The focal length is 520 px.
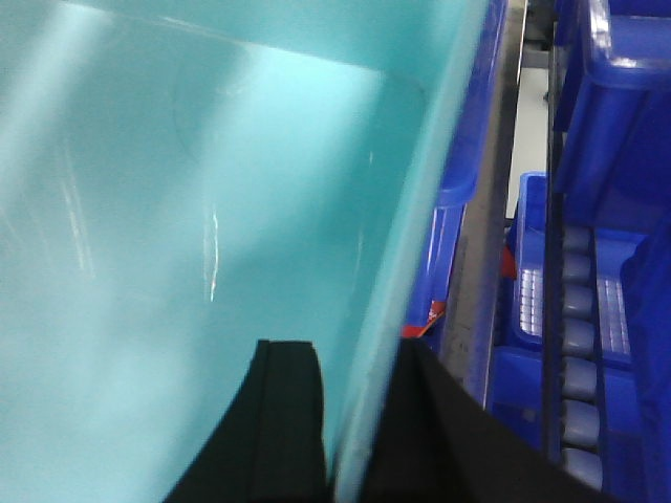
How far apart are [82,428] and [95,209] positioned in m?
0.087

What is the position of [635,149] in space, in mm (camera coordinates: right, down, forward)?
(229, -65, 397)

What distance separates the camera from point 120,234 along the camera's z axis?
21.7cm

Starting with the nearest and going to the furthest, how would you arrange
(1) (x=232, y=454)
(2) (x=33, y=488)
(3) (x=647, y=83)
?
(1) (x=232, y=454) → (2) (x=33, y=488) → (3) (x=647, y=83)

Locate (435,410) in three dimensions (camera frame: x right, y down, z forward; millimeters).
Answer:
(17, 29, 86)

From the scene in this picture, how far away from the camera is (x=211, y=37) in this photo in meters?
0.228

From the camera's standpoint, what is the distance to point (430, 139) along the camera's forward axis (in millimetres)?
158

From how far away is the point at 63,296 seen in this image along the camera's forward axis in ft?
0.718

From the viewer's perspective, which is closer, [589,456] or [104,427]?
[104,427]

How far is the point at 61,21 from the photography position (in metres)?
0.231

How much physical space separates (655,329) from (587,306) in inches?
2.13

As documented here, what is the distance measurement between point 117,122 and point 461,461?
20.1cm

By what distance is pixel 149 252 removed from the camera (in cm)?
21.7

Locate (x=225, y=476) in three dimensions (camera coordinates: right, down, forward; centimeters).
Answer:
(-1.5, 3.3, 7.2)

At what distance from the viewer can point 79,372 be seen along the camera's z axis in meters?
0.210

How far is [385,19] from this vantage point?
0.711 feet

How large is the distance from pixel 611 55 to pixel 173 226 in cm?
31.2

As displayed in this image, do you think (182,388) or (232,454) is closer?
(232,454)

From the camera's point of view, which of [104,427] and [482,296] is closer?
[104,427]

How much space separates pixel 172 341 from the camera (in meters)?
0.212

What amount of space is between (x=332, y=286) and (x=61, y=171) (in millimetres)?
123

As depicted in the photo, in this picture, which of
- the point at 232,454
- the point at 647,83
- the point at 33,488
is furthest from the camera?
the point at 647,83

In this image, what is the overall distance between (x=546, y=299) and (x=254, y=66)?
330 millimetres
